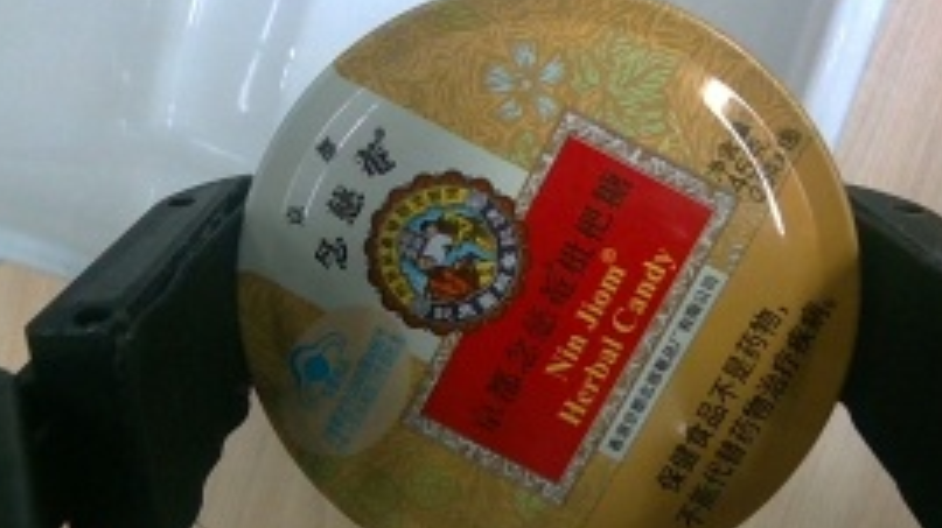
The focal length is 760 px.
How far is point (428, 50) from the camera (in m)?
0.082
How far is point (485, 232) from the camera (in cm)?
8.4
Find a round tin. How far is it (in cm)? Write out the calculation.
Pixel: (551, 264)
Edges: (243, 283), (856, 283)
Size in the image = 856 − 243 = 613 px
Actual size ≈ 6.9 cm
Depth = focal length × actual size ÷ size in the image = 760 × 6.9 ÷ 613 = 8.6 cm
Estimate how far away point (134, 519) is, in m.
0.070
